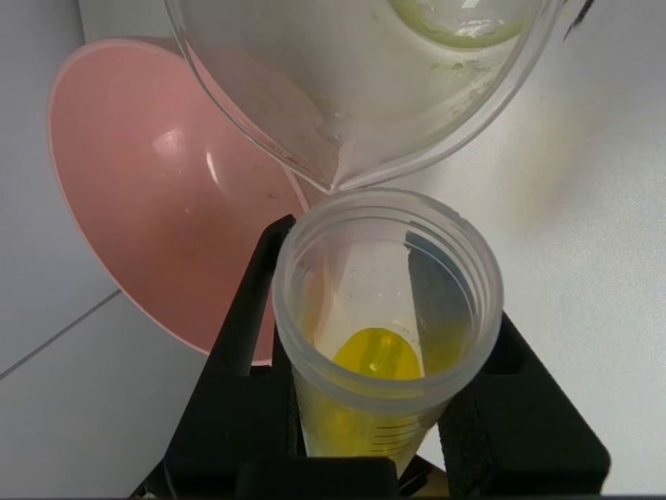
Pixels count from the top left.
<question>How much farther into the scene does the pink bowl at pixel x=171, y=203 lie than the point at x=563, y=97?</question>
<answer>3.5 inches</answer>
